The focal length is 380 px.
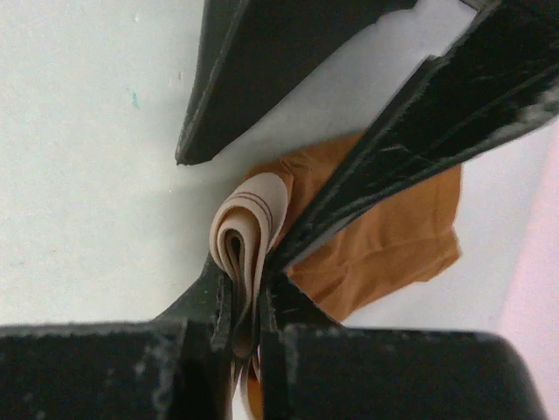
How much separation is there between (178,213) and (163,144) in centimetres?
2.7

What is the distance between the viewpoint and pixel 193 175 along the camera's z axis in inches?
5.55

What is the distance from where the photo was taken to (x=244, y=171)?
0.158 metres

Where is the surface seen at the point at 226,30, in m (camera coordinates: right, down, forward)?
(-0.014, -0.047, 0.097)

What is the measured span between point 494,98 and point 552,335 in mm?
628

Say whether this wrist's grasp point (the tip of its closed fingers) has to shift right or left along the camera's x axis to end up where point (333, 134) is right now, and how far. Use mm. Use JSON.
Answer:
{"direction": "right", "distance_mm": 40}

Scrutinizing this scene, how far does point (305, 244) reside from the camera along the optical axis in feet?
0.337

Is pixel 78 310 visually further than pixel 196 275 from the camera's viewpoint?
No

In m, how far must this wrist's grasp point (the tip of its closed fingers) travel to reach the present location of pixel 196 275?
0.025

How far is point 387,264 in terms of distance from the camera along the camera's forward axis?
0.760 ft

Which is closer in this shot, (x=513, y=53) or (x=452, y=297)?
(x=513, y=53)

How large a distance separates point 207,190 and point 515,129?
10.5 centimetres

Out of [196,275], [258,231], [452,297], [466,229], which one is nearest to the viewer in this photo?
[258,231]

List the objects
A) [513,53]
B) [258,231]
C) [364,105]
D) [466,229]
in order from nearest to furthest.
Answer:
1. [513,53]
2. [258,231]
3. [364,105]
4. [466,229]

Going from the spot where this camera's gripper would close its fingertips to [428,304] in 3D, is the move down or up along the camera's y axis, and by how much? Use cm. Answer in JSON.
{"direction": "down", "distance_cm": 7.0}

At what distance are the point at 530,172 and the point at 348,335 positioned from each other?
533 millimetres

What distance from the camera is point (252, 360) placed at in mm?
90

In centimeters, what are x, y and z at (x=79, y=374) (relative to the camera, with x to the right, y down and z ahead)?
(-1.7, 1.4, 3.0)

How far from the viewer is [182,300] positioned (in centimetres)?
9.0

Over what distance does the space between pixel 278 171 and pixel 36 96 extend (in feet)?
0.308

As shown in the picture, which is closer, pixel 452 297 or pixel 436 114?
pixel 436 114

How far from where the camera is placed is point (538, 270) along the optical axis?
55.2 centimetres

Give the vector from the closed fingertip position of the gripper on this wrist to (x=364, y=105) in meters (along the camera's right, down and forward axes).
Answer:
(0.058, -0.073, 0.056)

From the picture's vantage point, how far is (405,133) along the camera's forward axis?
0.257ft

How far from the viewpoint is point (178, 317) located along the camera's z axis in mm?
78

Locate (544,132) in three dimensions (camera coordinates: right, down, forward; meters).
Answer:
(0.313, -0.092, 0.469)

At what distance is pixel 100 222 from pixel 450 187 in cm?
21.5
